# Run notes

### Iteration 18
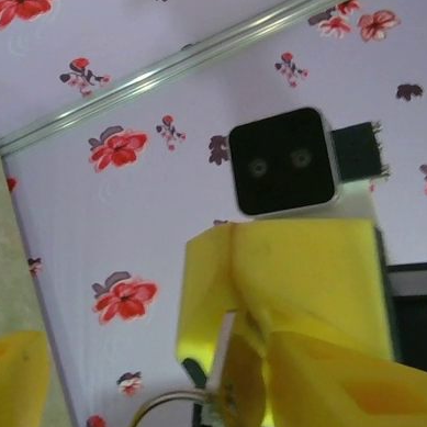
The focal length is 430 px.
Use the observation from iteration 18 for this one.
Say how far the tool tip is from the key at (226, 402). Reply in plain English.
Straight-line range from the fingertips to the key at (226, 402): 0.9 inches.

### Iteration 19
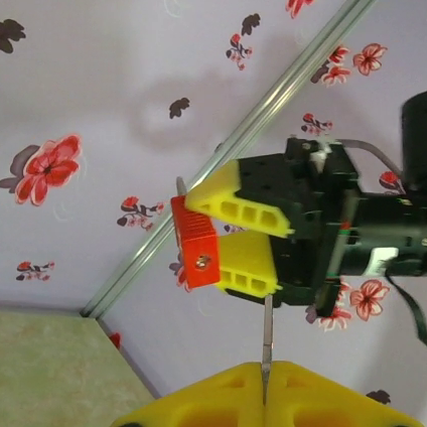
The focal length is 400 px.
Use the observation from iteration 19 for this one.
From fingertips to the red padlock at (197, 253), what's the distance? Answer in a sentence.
Distance from the claw tips to the red padlock at (197, 253) is estimated at 5.3 inches.

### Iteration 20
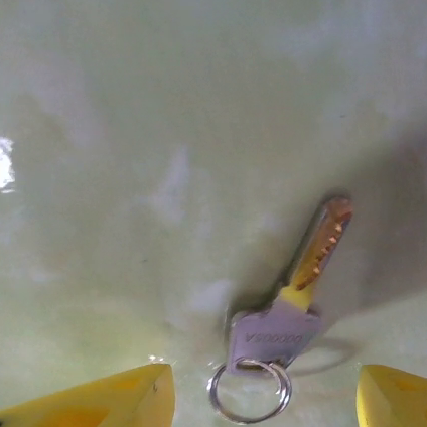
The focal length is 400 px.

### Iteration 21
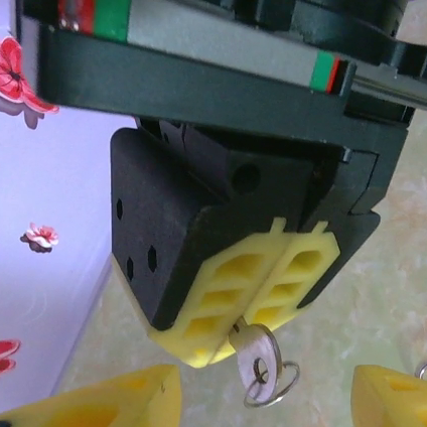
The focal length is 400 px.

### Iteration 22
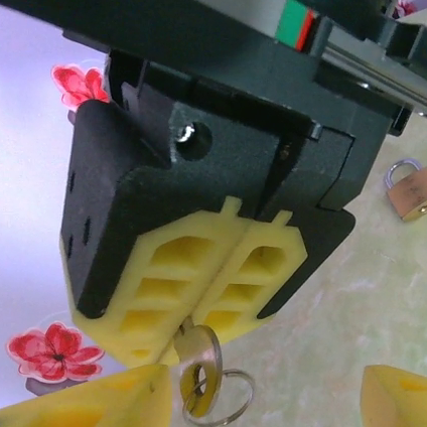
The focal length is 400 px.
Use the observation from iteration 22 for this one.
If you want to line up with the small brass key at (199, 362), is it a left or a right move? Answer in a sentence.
With the gripper as reference, the small brass key at (199, 362) sits to the left.
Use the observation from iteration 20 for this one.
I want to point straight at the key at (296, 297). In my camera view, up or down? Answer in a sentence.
In the camera picture, the vertical way to aim at the key at (296, 297) is up.
